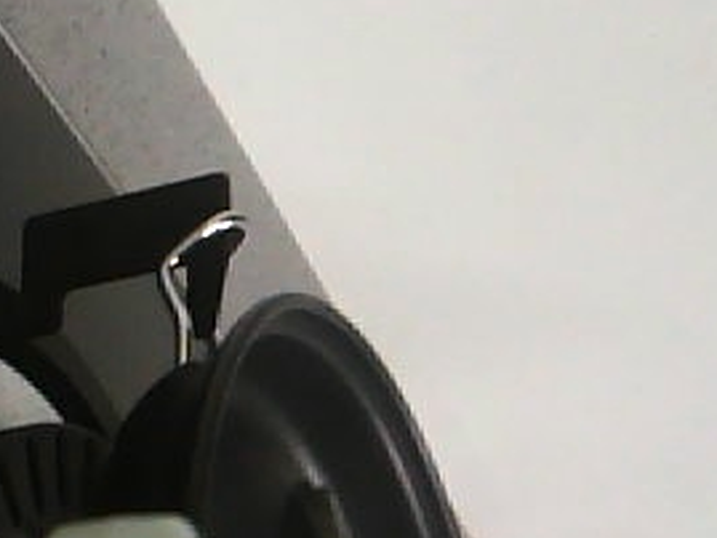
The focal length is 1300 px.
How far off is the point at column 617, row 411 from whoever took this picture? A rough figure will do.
0.64 m
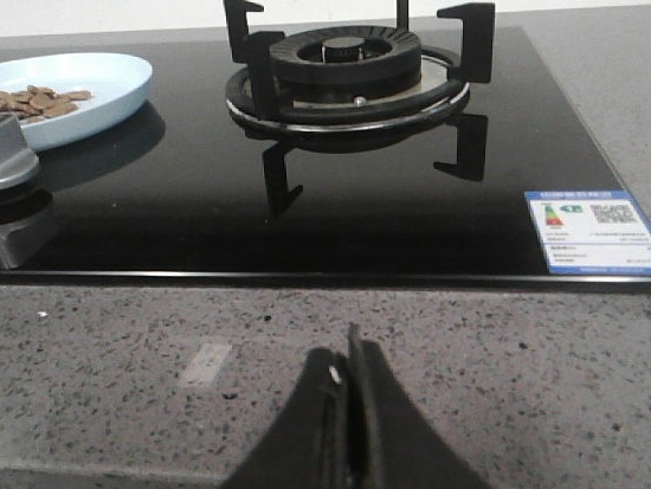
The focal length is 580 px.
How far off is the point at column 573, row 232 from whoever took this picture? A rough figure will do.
0.25 m
